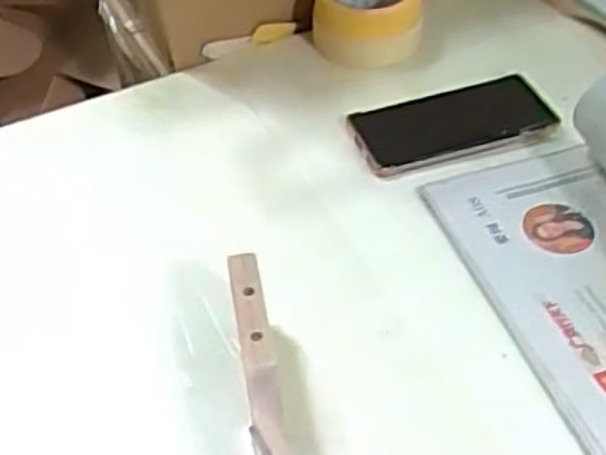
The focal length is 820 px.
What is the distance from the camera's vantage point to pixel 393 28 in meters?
0.745

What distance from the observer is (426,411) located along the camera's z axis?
20.84 inches

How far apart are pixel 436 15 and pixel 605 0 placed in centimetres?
15.1

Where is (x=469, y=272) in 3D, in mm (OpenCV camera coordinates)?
(117, 32, 587)

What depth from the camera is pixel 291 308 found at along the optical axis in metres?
0.574

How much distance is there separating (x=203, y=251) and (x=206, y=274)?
0.072ft

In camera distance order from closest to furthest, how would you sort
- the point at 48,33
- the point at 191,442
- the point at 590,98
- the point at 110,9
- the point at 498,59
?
1. the point at 191,442
2. the point at 590,98
3. the point at 498,59
4. the point at 110,9
5. the point at 48,33

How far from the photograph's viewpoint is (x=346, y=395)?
0.544 m

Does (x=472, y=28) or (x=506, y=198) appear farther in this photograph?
(x=472, y=28)

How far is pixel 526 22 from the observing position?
765 mm

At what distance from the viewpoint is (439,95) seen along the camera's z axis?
0.714 meters

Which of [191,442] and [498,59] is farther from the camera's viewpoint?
[498,59]

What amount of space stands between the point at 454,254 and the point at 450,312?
0.166 feet

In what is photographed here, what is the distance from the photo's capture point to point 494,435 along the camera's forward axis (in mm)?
512

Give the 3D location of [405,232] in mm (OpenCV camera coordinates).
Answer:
(75, 4, 608)

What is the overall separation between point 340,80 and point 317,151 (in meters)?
0.102

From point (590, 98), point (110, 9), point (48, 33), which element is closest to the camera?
point (590, 98)

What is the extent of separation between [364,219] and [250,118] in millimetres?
158

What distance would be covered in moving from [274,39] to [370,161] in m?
0.221

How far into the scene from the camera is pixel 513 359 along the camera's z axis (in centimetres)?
54.0

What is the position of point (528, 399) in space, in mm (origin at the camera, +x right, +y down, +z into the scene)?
(143, 109, 524)

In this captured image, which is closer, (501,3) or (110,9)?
(501,3)

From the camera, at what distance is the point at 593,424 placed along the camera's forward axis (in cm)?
50.5
